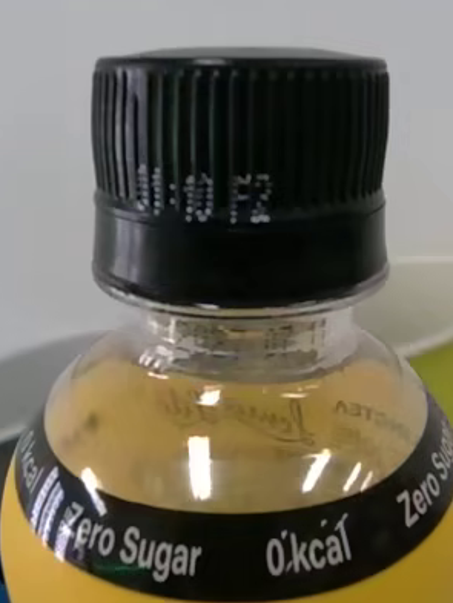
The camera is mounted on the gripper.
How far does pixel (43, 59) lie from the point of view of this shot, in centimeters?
Around 43.0 centimeters.

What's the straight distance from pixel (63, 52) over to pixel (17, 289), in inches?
Around 7.3 inches.

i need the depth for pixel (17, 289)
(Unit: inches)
Around 19.2 inches.

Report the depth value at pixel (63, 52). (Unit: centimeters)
Around 42.8 centimeters.

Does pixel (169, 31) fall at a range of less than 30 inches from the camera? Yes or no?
Yes.

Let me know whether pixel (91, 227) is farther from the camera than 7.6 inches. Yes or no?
Yes.

